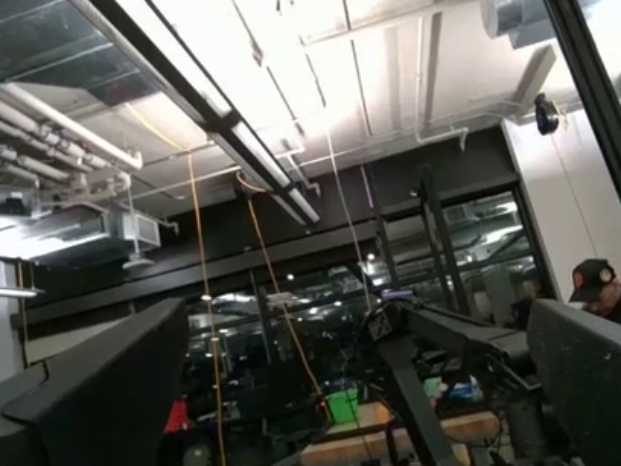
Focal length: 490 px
Looking through the camera, the spot at pixel (253,431) is about 15.8 feet away.
The depth of the spot at pixel (620,43) is 13.4 feet.
From the viewpoint of this photo, the spot at pixel (600,12) is 11.6 feet away.
Of the spot at pixel (222,40) and the spot at pixel (67,207), the more remote from the camera is the spot at pixel (67,207).
Measured point to point, the spot at pixel (253,431) and the spot at pixel (600,12) are 15.2 feet apart.
The spot at pixel (560,381) has a depth from the camera of 0.3 feet.
From where the picture was taken, the spot at pixel (131,431) is about 0.3 feet away.
